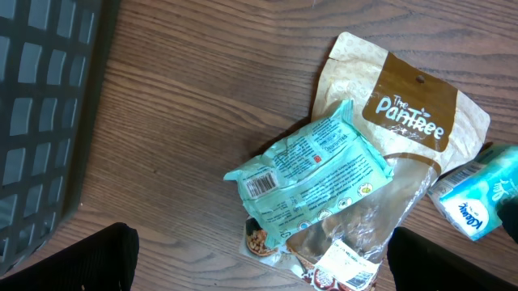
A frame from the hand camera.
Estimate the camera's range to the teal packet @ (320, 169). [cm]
~21 cm.
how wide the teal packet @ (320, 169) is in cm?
~7 cm.
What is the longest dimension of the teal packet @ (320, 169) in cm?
~11 cm.
